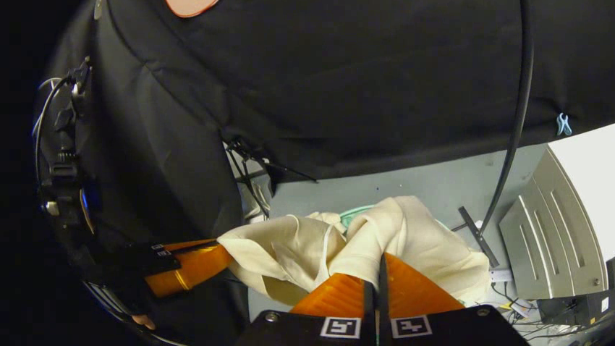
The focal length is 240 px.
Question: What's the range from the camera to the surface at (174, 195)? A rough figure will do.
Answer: 38 inches

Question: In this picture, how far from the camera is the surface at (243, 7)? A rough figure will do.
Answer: 21 inches

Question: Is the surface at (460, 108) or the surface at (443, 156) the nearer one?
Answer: The surface at (460, 108)

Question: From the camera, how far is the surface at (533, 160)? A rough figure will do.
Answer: 29 inches

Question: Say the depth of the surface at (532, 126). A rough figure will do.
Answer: 28 inches

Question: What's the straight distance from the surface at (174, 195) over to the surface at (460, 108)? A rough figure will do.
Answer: 52 inches

